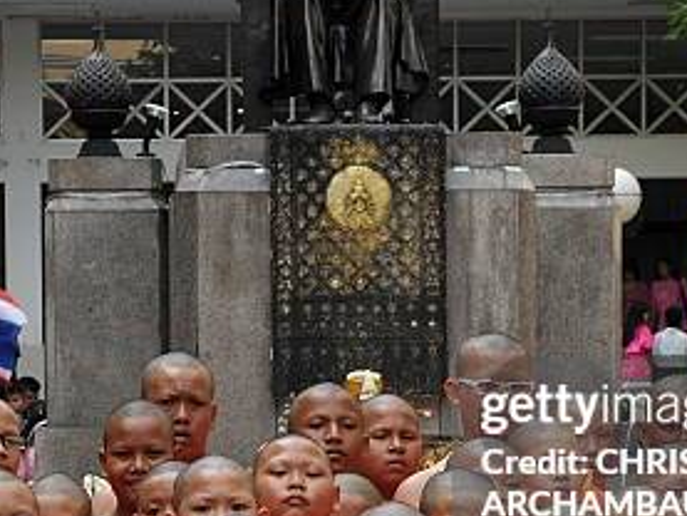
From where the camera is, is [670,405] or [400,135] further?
[400,135]

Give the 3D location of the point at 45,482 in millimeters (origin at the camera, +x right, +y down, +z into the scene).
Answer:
(-808, 609, 7702)

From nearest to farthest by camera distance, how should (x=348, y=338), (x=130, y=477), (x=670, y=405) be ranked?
(x=670, y=405) < (x=130, y=477) < (x=348, y=338)

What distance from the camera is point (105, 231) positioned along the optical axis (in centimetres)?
1379

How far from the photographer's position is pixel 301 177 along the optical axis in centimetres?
1331

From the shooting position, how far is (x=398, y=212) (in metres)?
13.4

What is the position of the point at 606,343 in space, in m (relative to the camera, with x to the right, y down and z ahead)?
(1.29, 0.42, 13.97)

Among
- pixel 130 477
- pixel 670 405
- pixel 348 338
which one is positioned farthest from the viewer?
pixel 348 338

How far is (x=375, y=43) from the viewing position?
1340cm

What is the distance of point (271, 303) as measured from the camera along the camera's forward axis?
1336 centimetres

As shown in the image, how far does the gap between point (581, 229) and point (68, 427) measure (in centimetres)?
270

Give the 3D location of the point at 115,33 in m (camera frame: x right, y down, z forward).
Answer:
(-2.25, -2.21, 28.05)

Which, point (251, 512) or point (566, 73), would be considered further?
point (566, 73)

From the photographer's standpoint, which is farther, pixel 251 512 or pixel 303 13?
pixel 303 13

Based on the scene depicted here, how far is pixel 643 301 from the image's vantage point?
2645cm

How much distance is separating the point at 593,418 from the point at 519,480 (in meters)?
0.31

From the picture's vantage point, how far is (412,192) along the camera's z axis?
43.8 feet

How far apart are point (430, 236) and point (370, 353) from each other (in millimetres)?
615

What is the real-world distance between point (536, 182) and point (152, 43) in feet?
46.6

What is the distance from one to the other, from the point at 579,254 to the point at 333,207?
1.39 metres

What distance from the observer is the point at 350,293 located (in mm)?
13305

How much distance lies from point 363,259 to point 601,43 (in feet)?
50.1

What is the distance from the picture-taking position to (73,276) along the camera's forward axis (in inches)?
541
